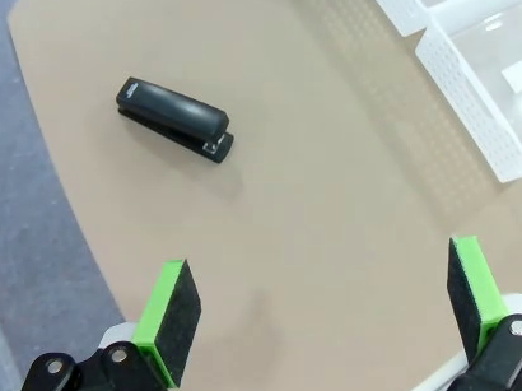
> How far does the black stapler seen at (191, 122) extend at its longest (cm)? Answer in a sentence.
The longest visible dimension of the black stapler seen at (191, 122) is 12.2 cm.
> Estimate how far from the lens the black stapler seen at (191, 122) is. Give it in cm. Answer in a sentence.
Relative to the camera, the black stapler seen at (191, 122) sits at a depth of 40.6 cm.
